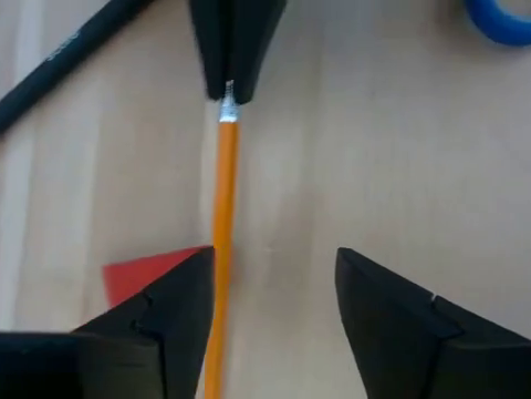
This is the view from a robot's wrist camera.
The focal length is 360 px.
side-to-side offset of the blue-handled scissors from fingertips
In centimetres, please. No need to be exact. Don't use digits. Right: nine centimetres.
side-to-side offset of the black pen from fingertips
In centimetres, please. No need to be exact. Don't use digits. Left: twelve centimetres.
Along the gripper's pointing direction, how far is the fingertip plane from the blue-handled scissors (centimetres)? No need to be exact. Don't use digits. Five centimetres.
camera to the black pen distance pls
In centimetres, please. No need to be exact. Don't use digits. Sixteen centimetres.
